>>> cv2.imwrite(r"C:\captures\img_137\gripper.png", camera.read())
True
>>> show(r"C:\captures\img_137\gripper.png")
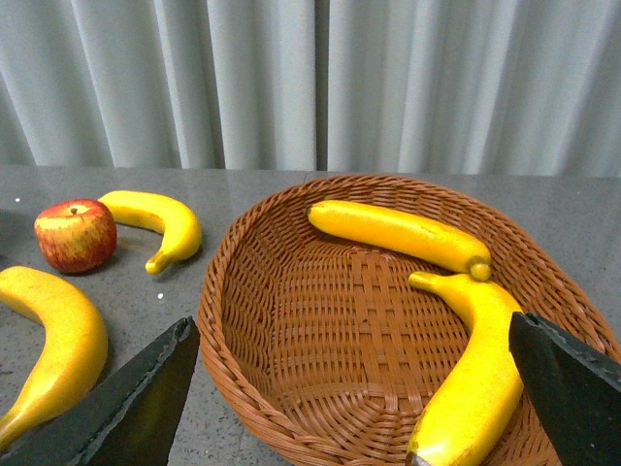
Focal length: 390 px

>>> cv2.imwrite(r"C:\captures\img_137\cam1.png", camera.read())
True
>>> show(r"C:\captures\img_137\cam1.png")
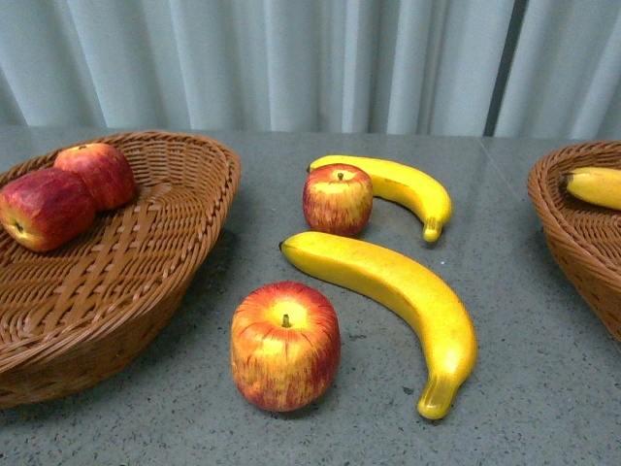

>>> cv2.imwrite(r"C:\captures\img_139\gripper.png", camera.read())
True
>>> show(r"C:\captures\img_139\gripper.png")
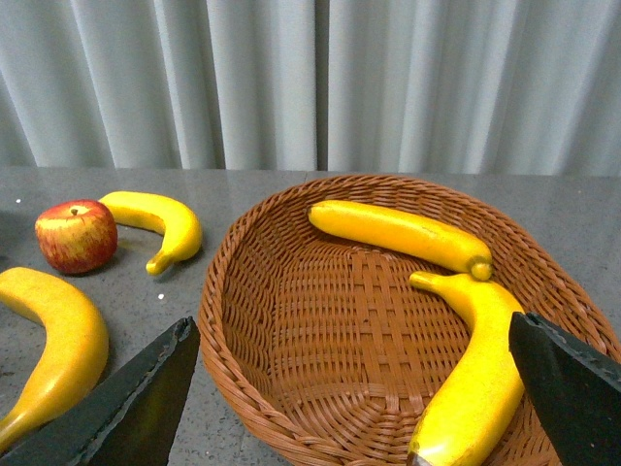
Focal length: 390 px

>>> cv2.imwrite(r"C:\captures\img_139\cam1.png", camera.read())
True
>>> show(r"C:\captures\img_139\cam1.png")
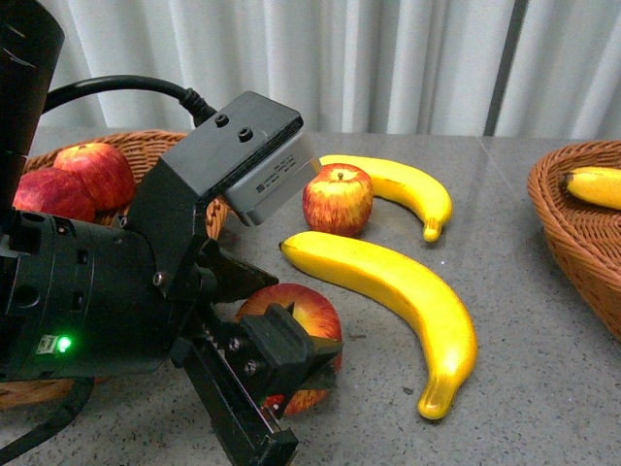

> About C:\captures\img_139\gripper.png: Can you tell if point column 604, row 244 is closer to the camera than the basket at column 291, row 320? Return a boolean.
False
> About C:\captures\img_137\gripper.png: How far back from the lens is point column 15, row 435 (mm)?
214 mm
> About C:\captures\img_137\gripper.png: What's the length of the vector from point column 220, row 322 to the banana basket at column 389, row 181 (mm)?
263 mm
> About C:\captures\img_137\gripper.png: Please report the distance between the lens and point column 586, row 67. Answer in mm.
551 mm
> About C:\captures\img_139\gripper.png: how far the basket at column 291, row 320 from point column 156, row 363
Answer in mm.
242 mm
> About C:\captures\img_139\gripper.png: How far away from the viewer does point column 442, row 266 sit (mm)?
355 mm
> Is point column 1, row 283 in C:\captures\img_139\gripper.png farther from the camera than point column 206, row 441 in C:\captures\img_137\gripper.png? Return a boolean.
True
